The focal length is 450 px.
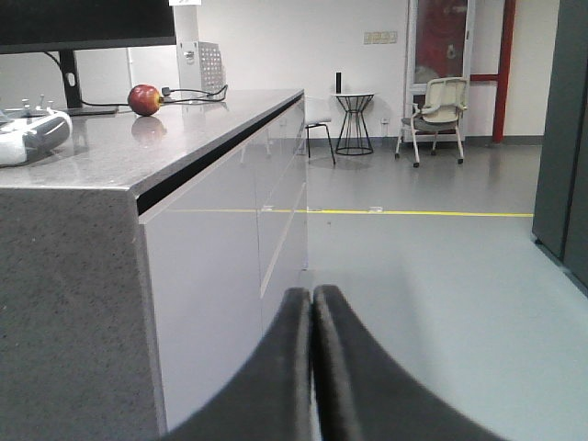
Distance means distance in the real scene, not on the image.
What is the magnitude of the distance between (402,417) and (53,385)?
0.648 m

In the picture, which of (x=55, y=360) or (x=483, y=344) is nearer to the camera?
(x=55, y=360)

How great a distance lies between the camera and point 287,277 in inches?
69.66

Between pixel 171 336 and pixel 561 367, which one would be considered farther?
pixel 561 367

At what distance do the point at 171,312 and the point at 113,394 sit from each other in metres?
0.120

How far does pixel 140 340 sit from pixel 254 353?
52.1 cm

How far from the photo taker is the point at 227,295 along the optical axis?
88.4 centimetres

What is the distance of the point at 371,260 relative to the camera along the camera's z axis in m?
2.704

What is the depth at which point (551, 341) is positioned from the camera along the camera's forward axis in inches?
65.93

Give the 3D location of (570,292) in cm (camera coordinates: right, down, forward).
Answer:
(125.8, 40.5, 201.8)

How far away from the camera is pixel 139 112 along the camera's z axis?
1.204m

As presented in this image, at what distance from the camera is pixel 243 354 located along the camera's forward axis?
1.036m

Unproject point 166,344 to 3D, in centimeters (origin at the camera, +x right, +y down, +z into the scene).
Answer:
(-15.5, 18.9, 60.1)

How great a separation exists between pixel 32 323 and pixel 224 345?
376mm

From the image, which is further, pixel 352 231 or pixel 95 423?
pixel 352 231

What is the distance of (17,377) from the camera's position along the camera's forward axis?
59.6 cm

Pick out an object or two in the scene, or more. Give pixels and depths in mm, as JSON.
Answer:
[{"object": "apple", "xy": [142, 98], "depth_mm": 1188}]

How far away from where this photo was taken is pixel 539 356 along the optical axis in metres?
1.600
